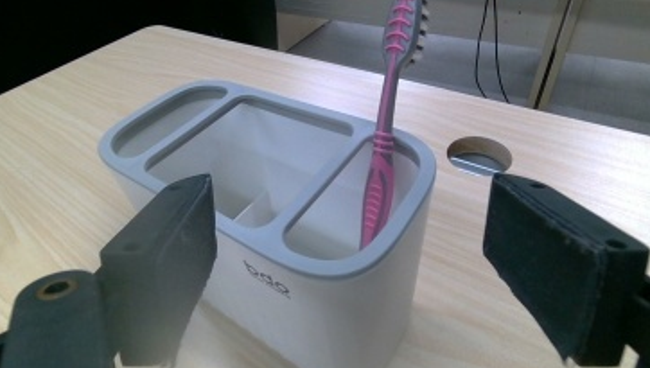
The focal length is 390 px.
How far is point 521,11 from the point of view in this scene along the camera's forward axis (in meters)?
1.241

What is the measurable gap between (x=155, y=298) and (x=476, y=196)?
0.861 ft

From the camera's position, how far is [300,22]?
208.9 centimetres

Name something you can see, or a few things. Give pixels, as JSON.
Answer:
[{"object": "pink toothbrush", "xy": [390, 112]}]

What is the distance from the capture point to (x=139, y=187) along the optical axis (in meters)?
0.162

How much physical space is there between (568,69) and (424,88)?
1486 mm

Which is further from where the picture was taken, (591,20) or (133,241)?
(591,20)

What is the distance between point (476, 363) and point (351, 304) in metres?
0.114

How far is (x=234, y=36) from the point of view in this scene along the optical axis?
1.518 metres

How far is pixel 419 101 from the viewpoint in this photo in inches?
15.16

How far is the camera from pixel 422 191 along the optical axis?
139mm

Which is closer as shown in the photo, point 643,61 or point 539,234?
point 539,234

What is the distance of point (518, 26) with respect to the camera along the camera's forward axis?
4.189 feet

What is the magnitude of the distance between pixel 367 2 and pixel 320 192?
1.549 m

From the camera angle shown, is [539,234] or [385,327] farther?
[385,327]

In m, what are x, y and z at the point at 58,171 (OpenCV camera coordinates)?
(-0.251, -0.012, 0.358)

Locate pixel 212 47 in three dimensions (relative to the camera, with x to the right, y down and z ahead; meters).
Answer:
(-0.156, -0.190, 0.532)

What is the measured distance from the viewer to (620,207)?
269mm
